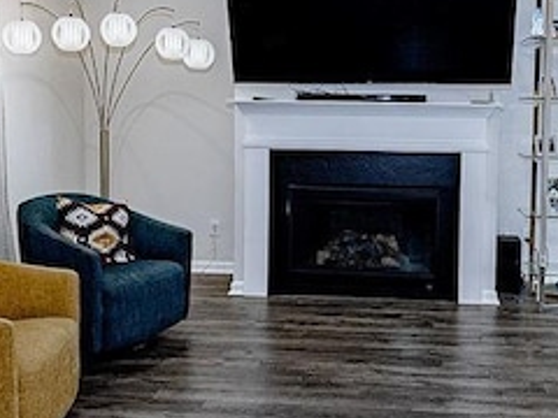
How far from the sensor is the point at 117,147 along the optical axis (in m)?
5.94

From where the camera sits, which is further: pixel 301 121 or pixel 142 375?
pixel 301 121

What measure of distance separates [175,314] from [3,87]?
193cm

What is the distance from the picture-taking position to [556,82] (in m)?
5.18

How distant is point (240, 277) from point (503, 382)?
2.26m

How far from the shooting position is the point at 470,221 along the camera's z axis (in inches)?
195

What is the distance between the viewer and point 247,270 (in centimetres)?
527

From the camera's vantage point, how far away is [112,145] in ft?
19.5

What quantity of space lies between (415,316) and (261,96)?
196 cm

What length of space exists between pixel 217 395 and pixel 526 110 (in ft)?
10.7

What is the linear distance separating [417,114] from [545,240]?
1280mm

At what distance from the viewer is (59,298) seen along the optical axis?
10.9 feet

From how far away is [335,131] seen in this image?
5.09 metres

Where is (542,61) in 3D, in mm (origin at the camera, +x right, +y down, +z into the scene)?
(1891, -1055, 4793)

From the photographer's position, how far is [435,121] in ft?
16.2

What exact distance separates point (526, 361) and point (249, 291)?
6.96 feet

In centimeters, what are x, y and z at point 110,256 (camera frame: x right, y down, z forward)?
(-95, 26, 426)

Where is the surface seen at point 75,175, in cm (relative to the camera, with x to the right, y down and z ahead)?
(-160, -29, 586)

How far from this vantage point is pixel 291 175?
518cm
